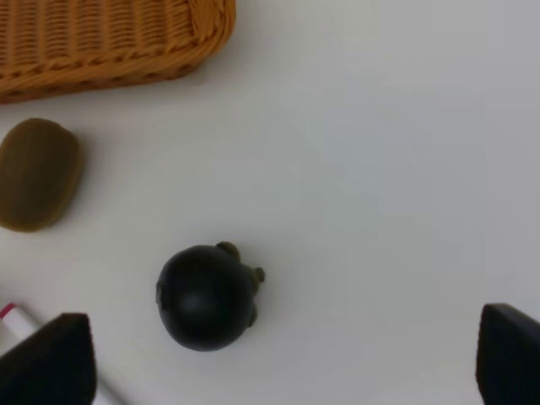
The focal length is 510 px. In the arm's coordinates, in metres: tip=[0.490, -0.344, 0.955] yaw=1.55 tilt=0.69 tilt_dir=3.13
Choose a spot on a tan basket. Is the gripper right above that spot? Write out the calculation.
Tan basket: pixel (62, 46)
Going straight down, the gripper lands at: (280, 355)
Gap right in the picture ≈ -0.166 m
Gap up in the picture ≈ 0.231 m
Picture right, in the arm's axes = (cos(yaw), sin(yaw)) = (cos(1.55), sin(1.55)) = (0.021, 1.000)
Picture up, in the arm's axes = (-sin(yaw), cos(yaw)) = (-1.000, 0.021)
Move = gap right × picture right + gap up × picture up = -0.166 × (0.021, 1.000) + 0.231 × (-1.000, 0.021) = (-0.234, -0.161) m
New position = tip + move = (0.490, -0.344) + (-0.234, -0.161) = (0.256, -0.505) m
Length of the move = √((-0.234)² + (-0.161)²) = 0.284 m
Lined up (within 0.02 m)? 0.284 ≥ 0.02, so no
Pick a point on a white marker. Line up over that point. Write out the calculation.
White marker: pixel (15, 320)
Going straight down, the gripper lands at: (280, 355)
Gap right in the picture ≈ -0.173 m
Gap up in the picture ≈ 0.023 m
Picture right, in the arm's axes = (cos(yaw), sin(yaw)) = (cos(1.55), sin(1.55)) = (0.021, 1.000)
Picture up, in the arm's axes = (-sin(yaw), cos(yaw)) = (-1.000, 0.021)
Move = gap right × picture right + gap up × picture up = -0.173 × (0.021, 1.000) + 0.023 × (-1.000, 0.021) = (-0.027, -0.173) m
New position = tip + move = (0.490, -0.344) + (-0.027, -0.173) = (0.463, -0.517) m
Length of the move = √((-0.027)² + (-0.173)²) = 0.175 m
Lined up before moving (within 0.02 m)? 0.175 ≥ 0.02, so no
